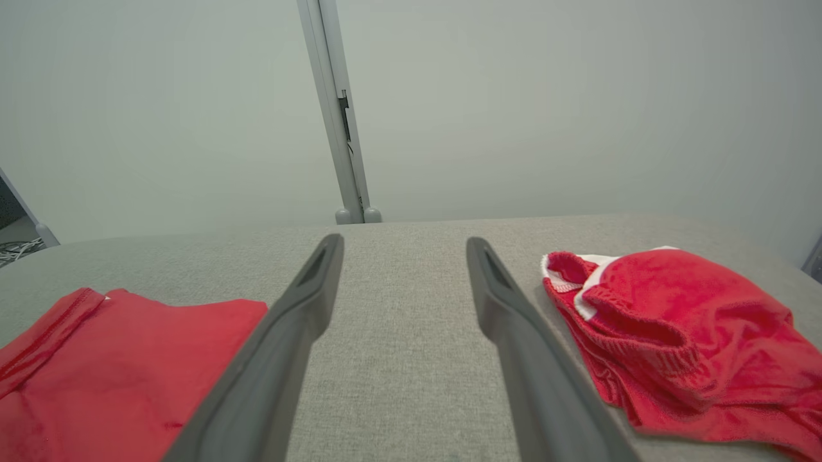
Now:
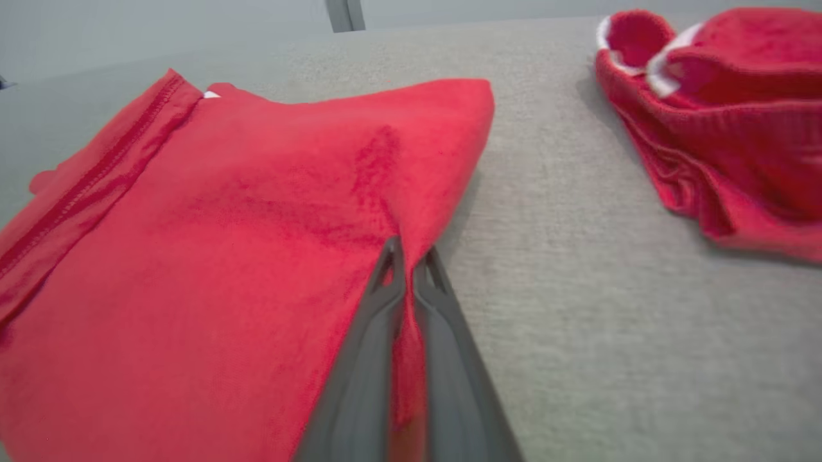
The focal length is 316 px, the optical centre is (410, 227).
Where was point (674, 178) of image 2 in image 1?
[604, 378]
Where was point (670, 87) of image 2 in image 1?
[590, 313]
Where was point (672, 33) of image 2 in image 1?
[590, 269]
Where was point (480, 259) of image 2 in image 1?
[478, 447]
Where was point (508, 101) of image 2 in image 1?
hidden
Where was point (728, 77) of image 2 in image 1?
[620, 316]
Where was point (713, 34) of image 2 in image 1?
[612, 277]
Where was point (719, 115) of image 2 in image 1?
[617, 344]
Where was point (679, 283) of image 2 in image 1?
out of view
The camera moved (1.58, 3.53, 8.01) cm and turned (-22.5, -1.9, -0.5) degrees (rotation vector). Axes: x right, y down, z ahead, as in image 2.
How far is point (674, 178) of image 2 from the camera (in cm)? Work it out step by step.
In image 1: (604, 378)
Lens distortion: small
Without the rotation = (604, 378) rotated by (22.5, 1.9, 0.5) degrees = (598, 247)
Parallax in x = 598 − 674 = -76 px
Pixels from centre = 598 − 410 = 188 px
Depth = (focal length × move right − pixels from centre × move ahead) / parallax = (316 × 1.58 − 188 × 8.01) / (-76) = (499.28 − 1505.88) / (-76) = -1006.6 / (-76) = 13.2 cm
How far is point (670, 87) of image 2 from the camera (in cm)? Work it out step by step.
In image 1: (590, 313)
Lens distortion: too large to triangulate
Depth ≈ 12.9 cm
